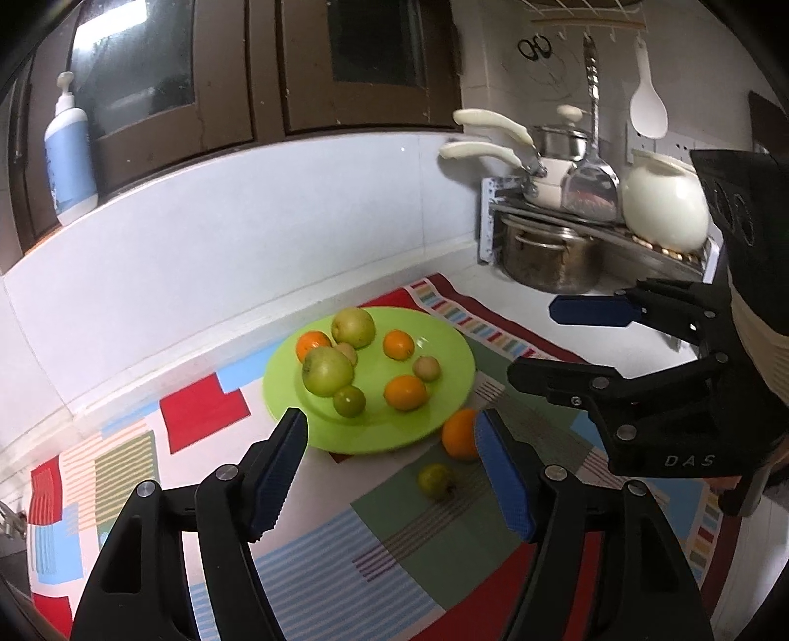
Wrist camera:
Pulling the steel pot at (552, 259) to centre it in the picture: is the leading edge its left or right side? Left.
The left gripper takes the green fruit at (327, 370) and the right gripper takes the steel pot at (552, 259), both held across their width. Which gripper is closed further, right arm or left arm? Left arm.
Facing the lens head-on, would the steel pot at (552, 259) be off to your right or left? Left.
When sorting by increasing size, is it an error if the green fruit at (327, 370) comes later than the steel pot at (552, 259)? Yes.
